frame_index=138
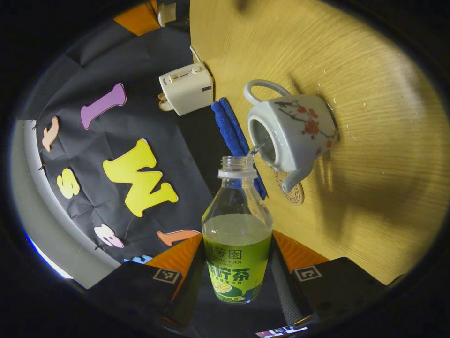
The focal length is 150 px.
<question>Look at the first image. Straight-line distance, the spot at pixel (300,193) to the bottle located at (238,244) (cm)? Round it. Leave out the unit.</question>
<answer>19</answer>
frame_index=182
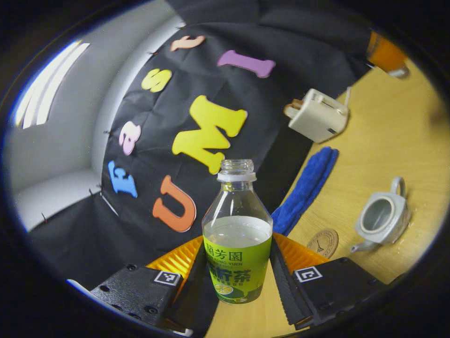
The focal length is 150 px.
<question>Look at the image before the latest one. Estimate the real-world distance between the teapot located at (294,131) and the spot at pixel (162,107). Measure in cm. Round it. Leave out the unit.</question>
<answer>52</answer>
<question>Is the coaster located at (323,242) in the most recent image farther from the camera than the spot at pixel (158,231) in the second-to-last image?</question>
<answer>no</answer>
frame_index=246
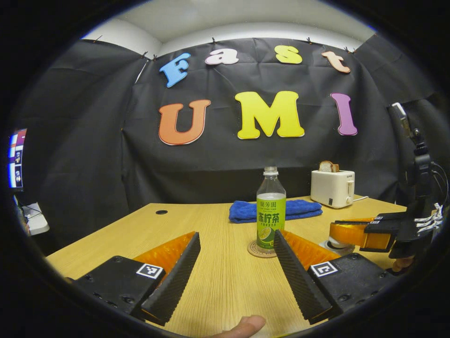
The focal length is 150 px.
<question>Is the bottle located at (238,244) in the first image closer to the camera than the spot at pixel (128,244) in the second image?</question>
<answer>yes</answer>
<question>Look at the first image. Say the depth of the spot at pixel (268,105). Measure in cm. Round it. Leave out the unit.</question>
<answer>9</answer>
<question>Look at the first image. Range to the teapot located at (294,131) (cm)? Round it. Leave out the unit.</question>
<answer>9</answer>
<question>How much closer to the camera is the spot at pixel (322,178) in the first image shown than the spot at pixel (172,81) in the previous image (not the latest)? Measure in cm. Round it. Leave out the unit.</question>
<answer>56</answer>
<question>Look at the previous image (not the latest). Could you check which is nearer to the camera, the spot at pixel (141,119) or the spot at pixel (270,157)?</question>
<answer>spot at pixel (270,157)</answer>
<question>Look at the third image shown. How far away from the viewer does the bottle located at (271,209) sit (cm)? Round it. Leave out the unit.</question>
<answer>26</answer>
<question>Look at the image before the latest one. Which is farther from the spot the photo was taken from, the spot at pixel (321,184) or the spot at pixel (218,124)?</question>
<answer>spot at pixel (218,124)</answer>
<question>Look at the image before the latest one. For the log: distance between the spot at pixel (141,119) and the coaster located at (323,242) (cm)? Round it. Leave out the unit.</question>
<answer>106</answer>
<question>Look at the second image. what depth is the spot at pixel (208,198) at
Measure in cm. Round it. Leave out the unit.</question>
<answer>67</answer>
